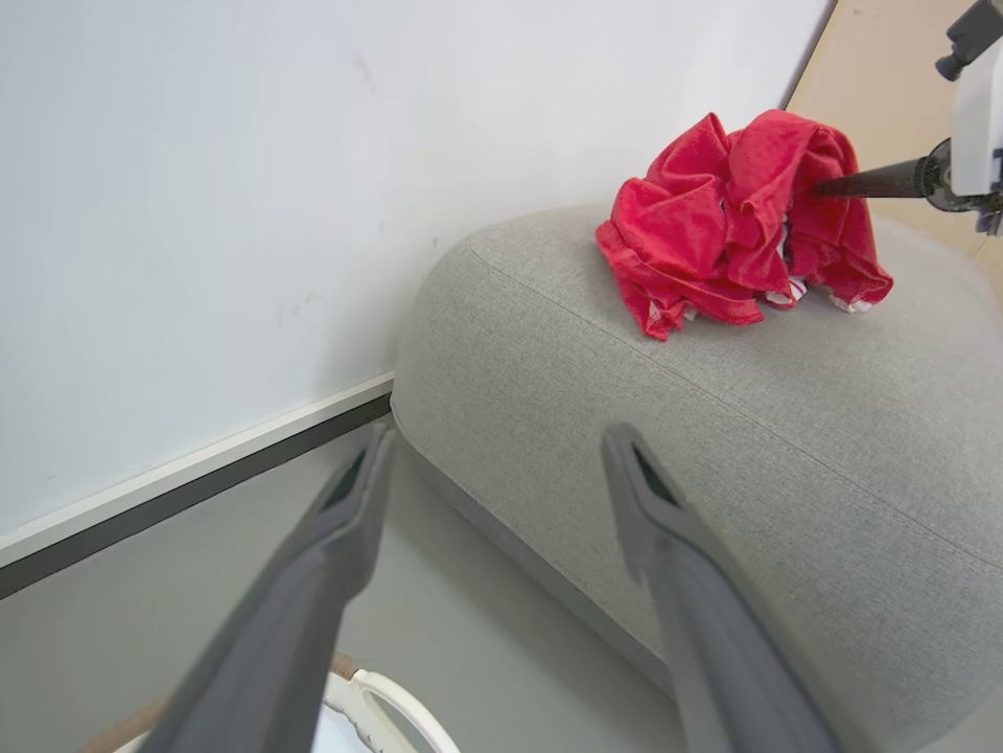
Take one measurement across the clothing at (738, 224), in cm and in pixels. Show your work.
True size ≈ 15.1 cm
Edge pixels: (725, 133), (753, 321)
Apparent size = √((753 − 725)² + (321 − 133)²) = 190 px
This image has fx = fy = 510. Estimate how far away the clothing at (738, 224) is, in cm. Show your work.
Depth = focal length × true size / apparent size = 510 × 15.1 / 190 = 40.5 cm
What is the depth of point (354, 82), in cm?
44.2
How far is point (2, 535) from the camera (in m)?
0.414
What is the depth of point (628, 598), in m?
0.437
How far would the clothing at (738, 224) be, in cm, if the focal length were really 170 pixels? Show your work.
Depth = focal length × true size / apparent size = 170 × 15.1 / 190 = 13.5 cm
